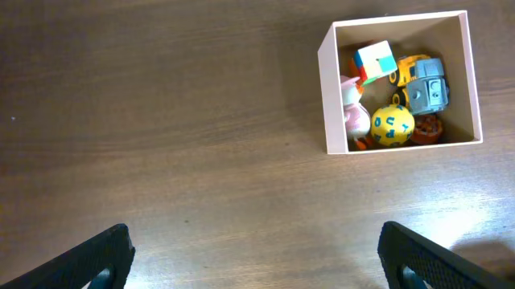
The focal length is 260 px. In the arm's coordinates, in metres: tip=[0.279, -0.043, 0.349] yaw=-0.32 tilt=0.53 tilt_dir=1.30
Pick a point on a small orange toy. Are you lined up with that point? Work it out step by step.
Small orange toy: at (428, 131)
Where the gripper would land: (263, 179)
Error right in the picture ≈ 0.264 m
Error up in the picture ≈ 0.082 m
Picture right, in the arm's axes = (cos(yaw), sin(yaw)) = (cos(-0.32), sin(-0.32)) = (0.949, -0.315)
Picture up, in the arm's axes = (-sin(yaw), cos(yaw)) = (0.315, 0.949)
Move = error right × picture right + error up × picture up = 0.264 × (0.949, -0.315) + 0.082 × (0.315, 0.949) = (0.276, -0.005) m
Goal = tip + move = (0.279, -0.043) + (0.276, -0.005) = (0.555, -0.048) m
Length of the move = √(0.276² + (-0.005)²) = 0.276 m
Lined up (within 0.02 m)? 0.276 ≥ 0.02, so no
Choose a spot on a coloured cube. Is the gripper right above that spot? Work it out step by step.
Coloured cube: at (372, 63)
Where the gripper would land: (263, 179)
Error right in the picture ≈ 0.172 m
Error up in the picture ≈ 0.189 m
Picture right, in the arm's axes = (cos(yaw), sin(yaw)) = (cos(-0.32), sin(-0.32)) = (0.949, -0.315)
Picture up, in the arm's axes = (-sin(yaw), cos(yaw)) = (0.315, 0.949)
Move = error right × picture right + error up × picture up = 0.172 × (0.949, -0.315) + 0.189 × (0.315, 0.949) = (0.223, 0.125) m
Goal = tip + move = (0.279, -0.043) + (0.223, 0.125) = (0.502, 0.082) m
Length of the move = √(0.223² + 0.125²) = 0.256 m
Lined up (within 0.02 m)? 0.256 ≥ 0.02, so no
